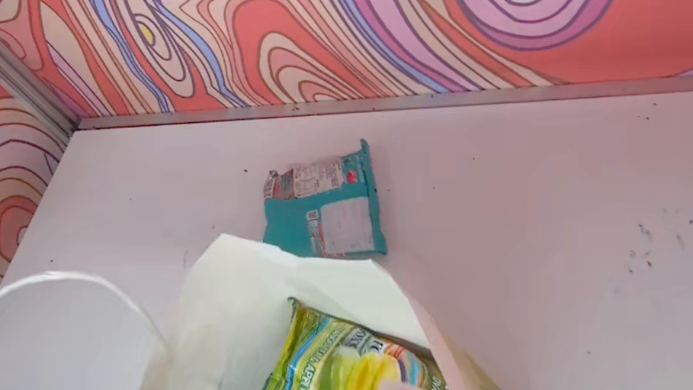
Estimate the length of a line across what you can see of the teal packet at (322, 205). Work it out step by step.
True span ≈ 12.8 cm
Endpoints: (265, 216), (377, 196)
Span in the image = √((377 - 265)² + (216 - 196)²) = 114 px
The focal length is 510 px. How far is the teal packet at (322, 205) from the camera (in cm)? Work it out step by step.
Depth = focal length × true span / span in the image = 510 × 12.8 / 114 = 57.3 cm
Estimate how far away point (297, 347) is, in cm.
30.3
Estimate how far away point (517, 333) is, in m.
0.474
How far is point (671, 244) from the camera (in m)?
0.468
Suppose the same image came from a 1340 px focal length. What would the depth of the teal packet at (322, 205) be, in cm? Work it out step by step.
Depth = focal length × true span / span in the image = 1340 × 12.8 / 114 = 150.5 cm
